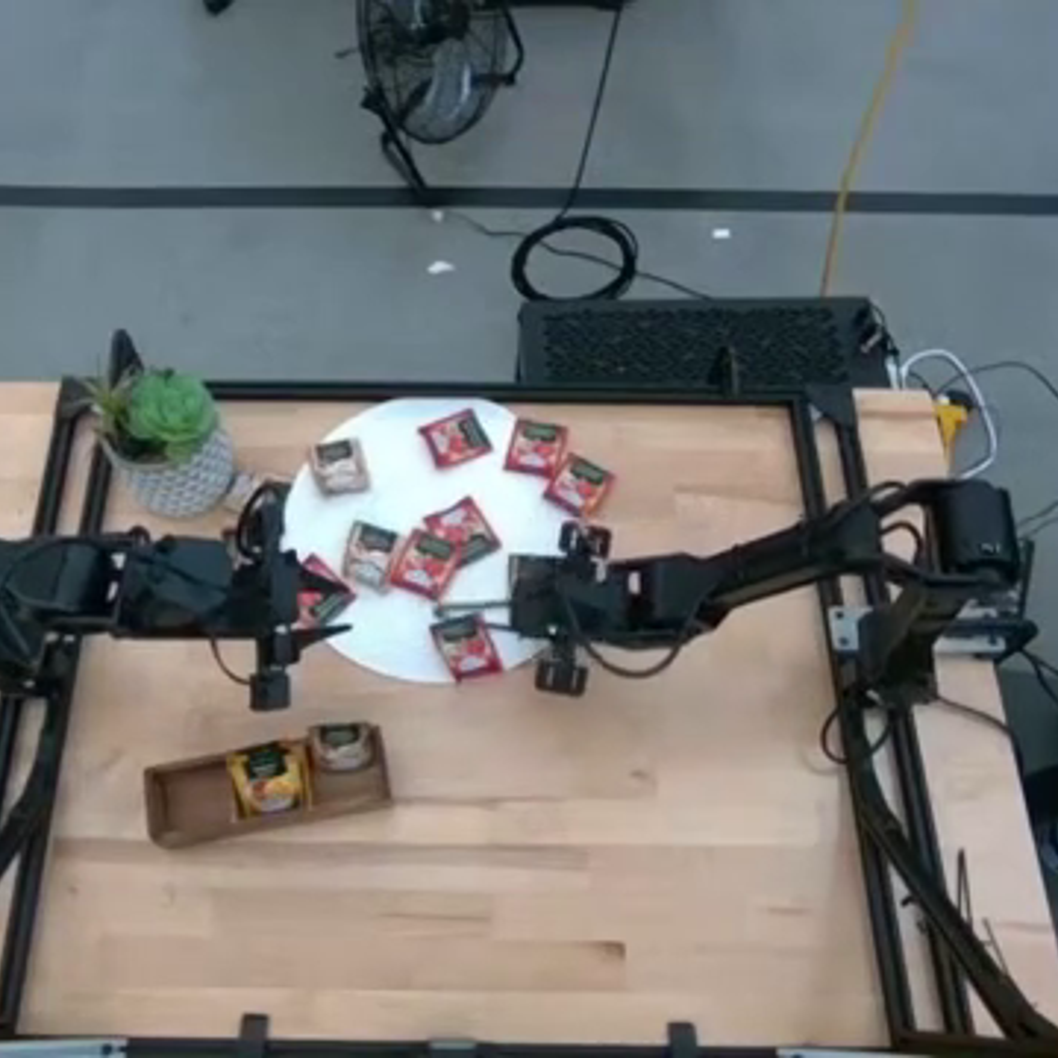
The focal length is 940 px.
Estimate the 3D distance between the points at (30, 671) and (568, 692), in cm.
54.2
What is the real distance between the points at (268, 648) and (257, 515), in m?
0.118
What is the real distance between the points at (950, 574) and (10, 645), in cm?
81.3
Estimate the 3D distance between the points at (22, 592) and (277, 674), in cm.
21.4
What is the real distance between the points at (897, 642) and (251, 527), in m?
0.600
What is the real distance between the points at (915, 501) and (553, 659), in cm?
38.6
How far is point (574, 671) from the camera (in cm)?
98.6
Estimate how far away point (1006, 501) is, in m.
0.685
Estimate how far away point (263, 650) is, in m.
0.825
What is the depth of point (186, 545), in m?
0.717
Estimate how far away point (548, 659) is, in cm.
97.5
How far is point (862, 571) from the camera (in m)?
0.710
